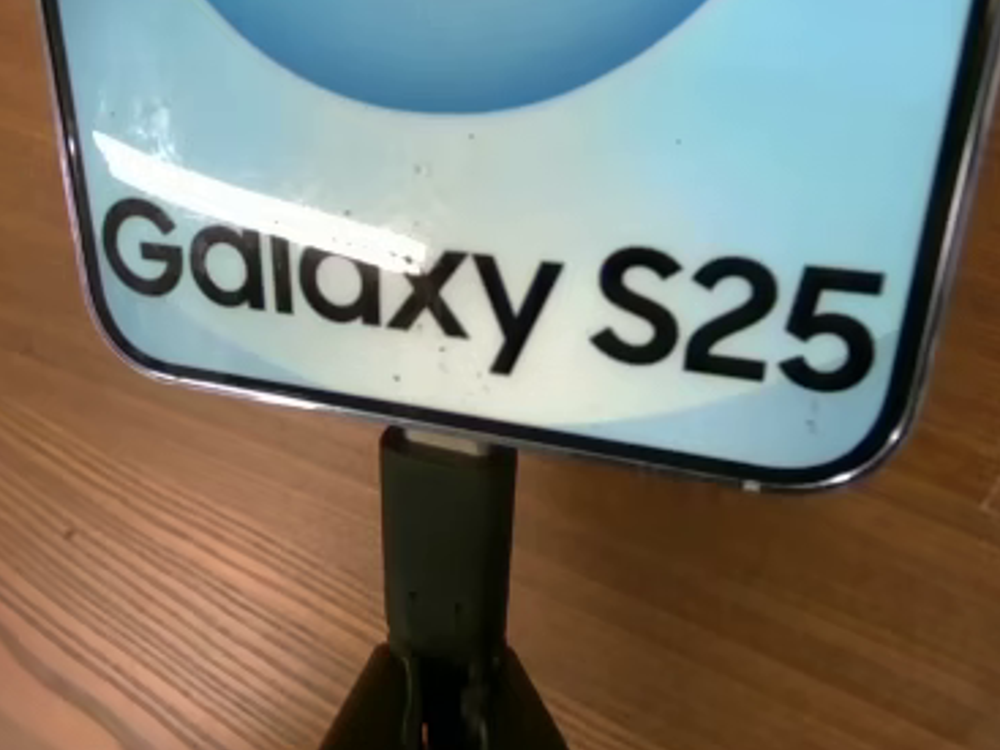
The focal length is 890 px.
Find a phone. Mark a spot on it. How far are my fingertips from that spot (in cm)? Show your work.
Where the fingertips would meet: pixel (443, 686), depth ~ 9.5 cm
Phone: pixel (524, 129), depth ~ 6.3 cm
Forward = object depth - fingertip depth = 6.3 - 9.5 = -3.2 cm
Right of the fingertips ~ 0.6 cm
Down from the fingertips ~ -5.1 cm
Straight-line distance = sqrt(forward**2 + right**2 + down**2) = sqrt((-3.2)**2 + 0.6**2 + (-5.1)**2) = 6.1 cm
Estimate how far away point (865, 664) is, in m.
0.292
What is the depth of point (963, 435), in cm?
28.1
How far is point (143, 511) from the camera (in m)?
0.405
